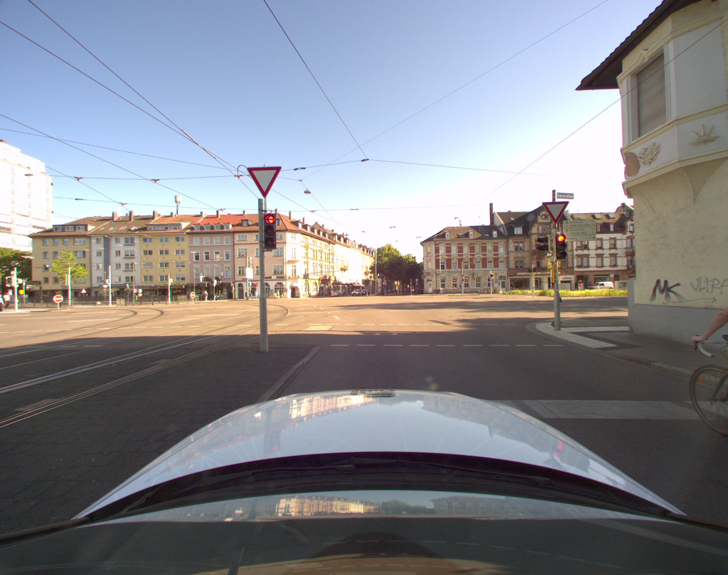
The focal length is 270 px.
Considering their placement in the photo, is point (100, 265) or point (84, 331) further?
point (100, 265)

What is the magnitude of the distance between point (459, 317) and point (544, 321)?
338 cm

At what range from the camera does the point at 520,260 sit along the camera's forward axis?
5721 cm

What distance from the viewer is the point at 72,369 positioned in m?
5.03

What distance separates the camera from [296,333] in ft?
27.9

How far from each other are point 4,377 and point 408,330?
8.83 metres

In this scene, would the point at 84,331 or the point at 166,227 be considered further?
the point at 166,227

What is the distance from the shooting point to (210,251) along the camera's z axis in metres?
58.3

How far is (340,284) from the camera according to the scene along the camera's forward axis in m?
80.0

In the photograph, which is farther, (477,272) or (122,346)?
(477,272)

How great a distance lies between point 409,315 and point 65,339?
12923mm

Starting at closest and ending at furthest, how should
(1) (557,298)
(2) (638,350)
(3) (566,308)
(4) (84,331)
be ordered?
(2) (638,350), (4) (84,331), (3) (566,308), (1) (557,298)

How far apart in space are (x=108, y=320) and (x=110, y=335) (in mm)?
7647

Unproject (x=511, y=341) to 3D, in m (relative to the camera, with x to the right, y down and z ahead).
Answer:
(3.89, 1.49, 7.42)

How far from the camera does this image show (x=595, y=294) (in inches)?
1106

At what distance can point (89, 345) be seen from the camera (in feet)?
24.6

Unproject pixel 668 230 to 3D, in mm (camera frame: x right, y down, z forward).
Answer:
(7353, -1355, 6687)

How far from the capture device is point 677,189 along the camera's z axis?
636 centimetres

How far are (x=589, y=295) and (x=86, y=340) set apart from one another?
3665cm

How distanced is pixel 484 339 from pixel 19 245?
122m

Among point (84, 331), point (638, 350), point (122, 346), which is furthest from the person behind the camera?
point (84, 331)

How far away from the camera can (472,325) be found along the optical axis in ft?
34.3

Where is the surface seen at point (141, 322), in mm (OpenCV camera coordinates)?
(-10849, 1731, 12986)
